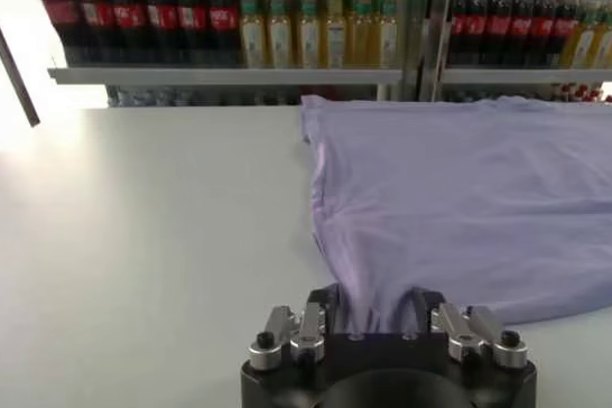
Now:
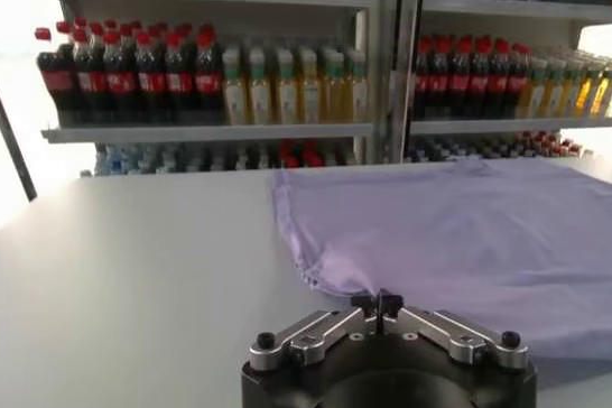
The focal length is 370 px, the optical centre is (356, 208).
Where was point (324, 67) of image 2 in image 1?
[350, 4]
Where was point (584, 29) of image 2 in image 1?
out of view
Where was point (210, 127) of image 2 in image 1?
[226, 69]
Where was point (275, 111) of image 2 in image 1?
[295, 53]
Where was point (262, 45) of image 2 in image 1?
out of view
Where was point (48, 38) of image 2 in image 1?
out of view
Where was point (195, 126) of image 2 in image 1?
[210, 67]
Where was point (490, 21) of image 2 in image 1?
out of view
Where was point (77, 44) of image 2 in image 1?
out of view
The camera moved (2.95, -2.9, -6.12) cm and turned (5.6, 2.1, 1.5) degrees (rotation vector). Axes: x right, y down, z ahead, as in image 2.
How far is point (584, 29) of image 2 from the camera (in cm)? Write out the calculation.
Same point in image 1: out of view, so can't triangulate
Estimated depth ≈ 154.1 cm
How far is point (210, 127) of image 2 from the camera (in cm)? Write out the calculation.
Same point in image 1: (226, 69)
Lens distortion: small
Without the rotation = (226, 69) rotated by (-5.6, -2.1, -1.5) degrees = (212, 111)
Shift in y = 111 - 127 = -16 px
Pixels from centre = 111 - 208 = -97 px
Depth = (focal length × move down - pixels from centre × move ahead) / shift = (370 × (-2.9) - (-97) × (-6.12)) / (-16) = (-1073 - 593.64) / (-16) = -1666.64 / (-16) = 104.2 cm
